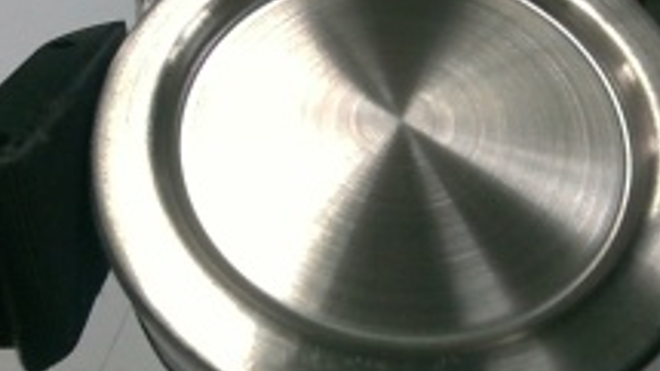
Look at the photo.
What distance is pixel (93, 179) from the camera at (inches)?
3.1 in, roughly.
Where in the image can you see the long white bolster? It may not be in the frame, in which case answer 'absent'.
absent
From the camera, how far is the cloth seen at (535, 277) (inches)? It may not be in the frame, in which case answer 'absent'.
absent
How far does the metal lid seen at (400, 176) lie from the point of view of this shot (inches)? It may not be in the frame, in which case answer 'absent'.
The metal lid seen at (400, 176) sits about 3.1 in away.
